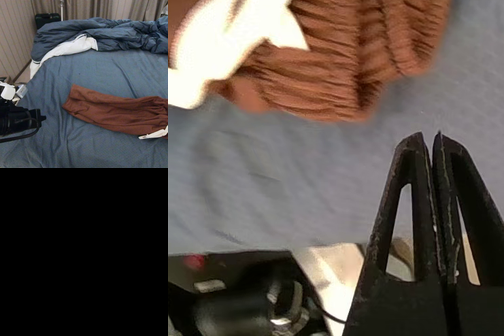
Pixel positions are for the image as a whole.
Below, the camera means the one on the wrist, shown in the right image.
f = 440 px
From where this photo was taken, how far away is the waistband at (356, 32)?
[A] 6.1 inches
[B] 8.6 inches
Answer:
[A] 6.1 inches
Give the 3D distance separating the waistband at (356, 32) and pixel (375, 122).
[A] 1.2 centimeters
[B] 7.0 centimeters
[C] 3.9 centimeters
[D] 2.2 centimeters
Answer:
[B] 7.0 centimeters
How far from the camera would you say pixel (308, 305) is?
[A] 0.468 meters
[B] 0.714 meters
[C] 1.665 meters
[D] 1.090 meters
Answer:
[B] 0.714 meters
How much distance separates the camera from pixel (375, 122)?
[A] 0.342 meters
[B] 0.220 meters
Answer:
[B] 0.220 meters
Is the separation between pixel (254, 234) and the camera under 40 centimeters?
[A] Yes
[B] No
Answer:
[A] Yes
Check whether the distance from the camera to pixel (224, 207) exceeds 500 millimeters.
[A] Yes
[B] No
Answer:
[B] No
